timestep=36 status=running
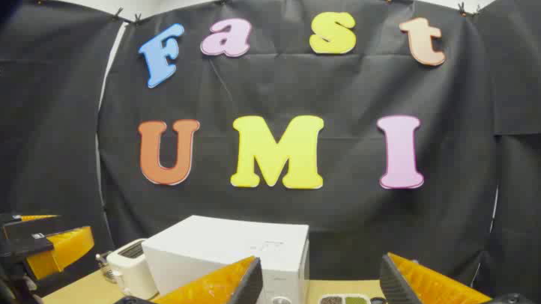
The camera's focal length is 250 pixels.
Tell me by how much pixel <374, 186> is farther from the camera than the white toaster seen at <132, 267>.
Around 31.7 cm, I think.

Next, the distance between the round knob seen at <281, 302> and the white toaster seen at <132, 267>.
Approximately 40.0 cm.

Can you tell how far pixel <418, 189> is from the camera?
It's roughly 75.6 cm from the lens.

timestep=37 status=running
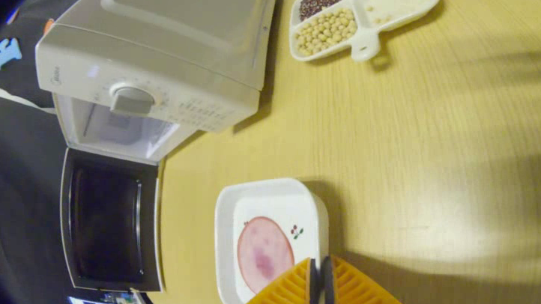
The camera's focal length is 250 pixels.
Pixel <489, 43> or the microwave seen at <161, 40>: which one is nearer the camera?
It looks like pixel <489, 43> is nearer.

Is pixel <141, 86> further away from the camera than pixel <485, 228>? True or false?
true

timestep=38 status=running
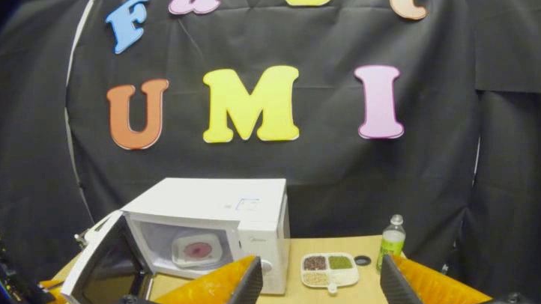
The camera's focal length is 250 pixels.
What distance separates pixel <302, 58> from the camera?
About 79.8 cm.

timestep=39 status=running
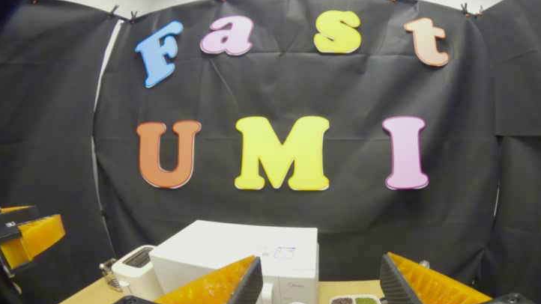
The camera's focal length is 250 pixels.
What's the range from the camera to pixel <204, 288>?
Estimated at 9.8 cm.

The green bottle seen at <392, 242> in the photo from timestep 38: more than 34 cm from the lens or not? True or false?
true

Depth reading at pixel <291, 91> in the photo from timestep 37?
I'd say 23.2 cm.

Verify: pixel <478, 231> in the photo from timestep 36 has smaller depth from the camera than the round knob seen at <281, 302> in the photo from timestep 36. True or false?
false

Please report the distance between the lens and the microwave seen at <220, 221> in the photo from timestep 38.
Depth: 48.8 cm.

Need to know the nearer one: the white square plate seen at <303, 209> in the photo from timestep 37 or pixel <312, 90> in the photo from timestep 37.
The white square plate seen at <303, 209> in the photo from timestep 37.

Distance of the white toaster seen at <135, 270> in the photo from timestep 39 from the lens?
It's 45.6 cm away.

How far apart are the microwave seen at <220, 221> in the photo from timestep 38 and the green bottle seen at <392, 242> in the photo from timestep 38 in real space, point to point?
My estimate is 41.3 cm.

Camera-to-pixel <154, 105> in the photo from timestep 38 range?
The depth is 84.0 cm.

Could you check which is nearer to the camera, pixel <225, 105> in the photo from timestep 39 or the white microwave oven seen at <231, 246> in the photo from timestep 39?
Should be the white microwave oven seen at <231, 246> in the photo from timestep 39.

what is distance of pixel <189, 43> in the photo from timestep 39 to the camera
Roughly 90.4 cm.

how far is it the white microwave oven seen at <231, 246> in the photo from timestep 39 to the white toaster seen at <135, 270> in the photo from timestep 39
Looks like 27.6 cm.

